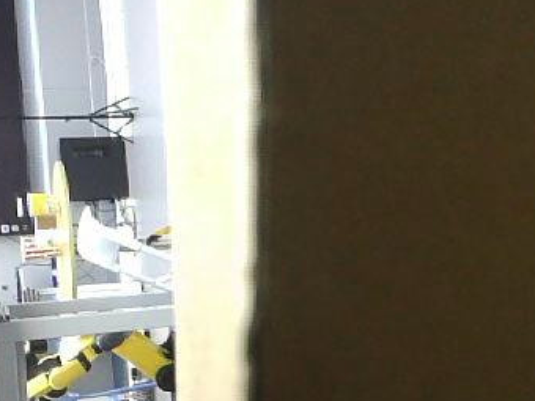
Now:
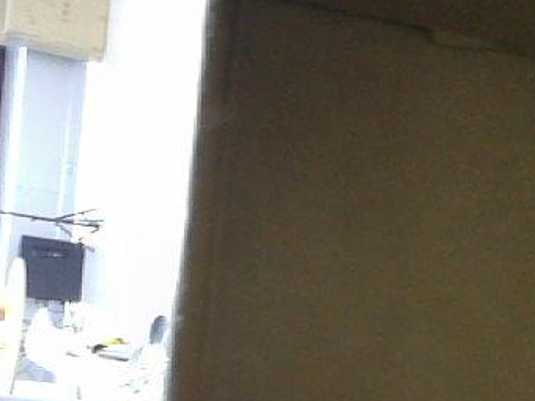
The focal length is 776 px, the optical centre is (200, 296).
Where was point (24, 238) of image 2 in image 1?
[61, 140]
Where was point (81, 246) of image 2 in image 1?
[119, 139]
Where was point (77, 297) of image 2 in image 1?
[125, 193]
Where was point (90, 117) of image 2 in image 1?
[106, 1]
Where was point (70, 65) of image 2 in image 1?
out of view
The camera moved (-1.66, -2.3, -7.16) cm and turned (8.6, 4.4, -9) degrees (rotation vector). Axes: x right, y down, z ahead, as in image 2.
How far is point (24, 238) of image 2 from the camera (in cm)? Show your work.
Same point in image 1: (61, 140)
Lens distortion: small
With the camera's turn undone = (61, 140) rotated by (-8.6, -4.4, 9) degrees = (19, 232)
Parallax in y = 232 − 238 = -6 px, too small to triangulate
Depth by eye ≈ 580.7 cm
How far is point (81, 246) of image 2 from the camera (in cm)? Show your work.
Same point in image 1: (119, 139)
Lens distortion: small
With the camera's turn undone = (119, 139) rotated by (-8.6, -4.4, 9) degrees = (77, 241)
Parallax in y = 241 − 246 = -5 px, too small to triangulate
Depth by eye ≈ 586.0 cm
